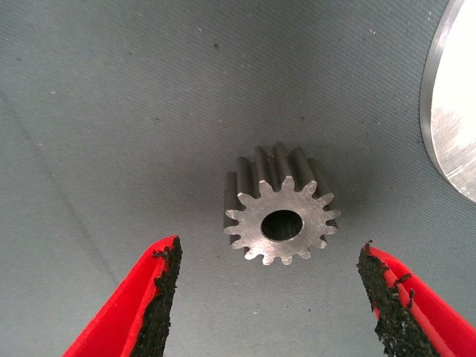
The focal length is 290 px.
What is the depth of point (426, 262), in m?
0.164
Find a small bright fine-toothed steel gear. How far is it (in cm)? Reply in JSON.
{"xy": [278, 196], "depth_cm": 10.0}
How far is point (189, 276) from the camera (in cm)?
16.3
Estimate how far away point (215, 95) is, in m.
0.106
